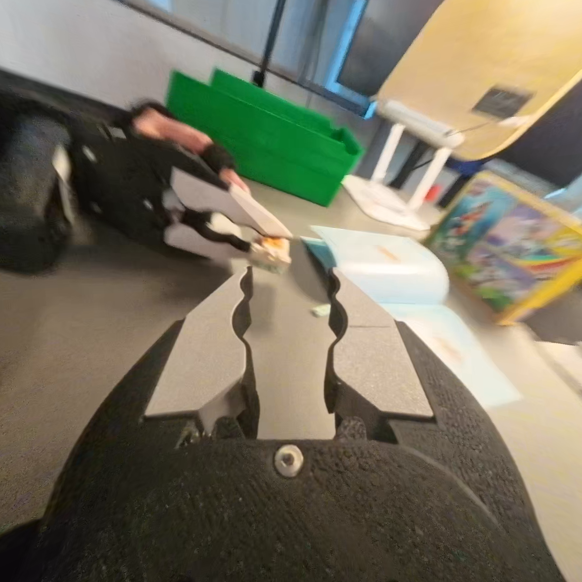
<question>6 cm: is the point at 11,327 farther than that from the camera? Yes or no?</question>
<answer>yes</answer>
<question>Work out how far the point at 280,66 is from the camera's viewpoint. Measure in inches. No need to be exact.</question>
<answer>87</answer>
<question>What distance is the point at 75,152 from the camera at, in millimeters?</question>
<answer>163</answer>
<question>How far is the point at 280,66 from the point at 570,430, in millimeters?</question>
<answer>2947</answer>
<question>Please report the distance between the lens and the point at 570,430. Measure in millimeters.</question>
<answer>244</answer>
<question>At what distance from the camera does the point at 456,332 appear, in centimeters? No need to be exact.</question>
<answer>29</answer>
